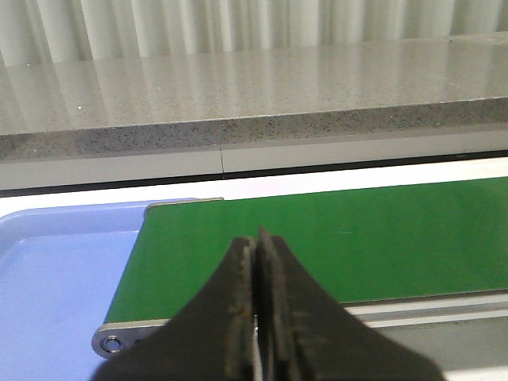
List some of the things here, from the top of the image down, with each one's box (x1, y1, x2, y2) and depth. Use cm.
1. green metal-edged panel: [105, 178, 508, 323], 31.2 cm
2. blue plastic tray: [0, 201, 153, 381], 41.4 cm

